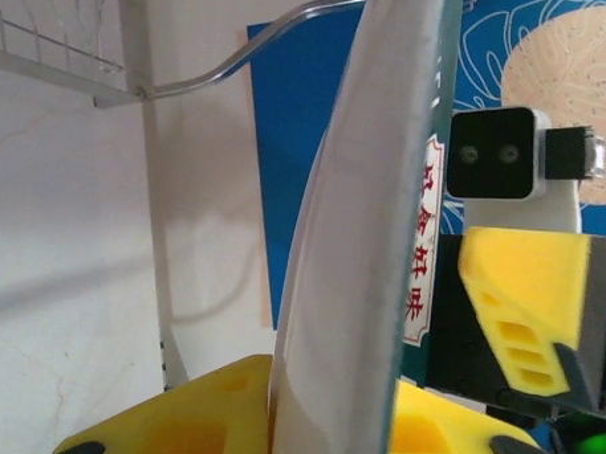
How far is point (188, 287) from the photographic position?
2.407ft

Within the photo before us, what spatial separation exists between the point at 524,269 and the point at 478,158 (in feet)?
0.337

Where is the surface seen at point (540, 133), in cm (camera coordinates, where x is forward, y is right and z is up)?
(22.5, 10.3, 4.1)

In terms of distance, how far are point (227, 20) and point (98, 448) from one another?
0.710 meters

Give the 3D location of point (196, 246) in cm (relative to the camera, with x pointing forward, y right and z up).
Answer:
(72.7, -14.8, -2.7)

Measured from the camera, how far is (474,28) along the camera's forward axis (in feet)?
2.100

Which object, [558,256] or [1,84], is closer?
[558,256]

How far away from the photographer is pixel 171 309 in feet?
2.432

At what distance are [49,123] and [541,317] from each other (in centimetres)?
46.2

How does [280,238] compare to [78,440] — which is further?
[280,238]

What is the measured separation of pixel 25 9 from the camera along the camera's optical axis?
39.3 cm

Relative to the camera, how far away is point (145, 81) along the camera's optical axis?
534mm

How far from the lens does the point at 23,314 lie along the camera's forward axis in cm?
42.8

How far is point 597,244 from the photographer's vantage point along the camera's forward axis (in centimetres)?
15.5

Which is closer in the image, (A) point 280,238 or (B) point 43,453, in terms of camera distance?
(B) point 43,453

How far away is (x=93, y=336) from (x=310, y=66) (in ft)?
1.382

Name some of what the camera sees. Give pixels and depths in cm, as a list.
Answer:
- plate (375, 204): 5.6 cm

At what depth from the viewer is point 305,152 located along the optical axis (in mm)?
690
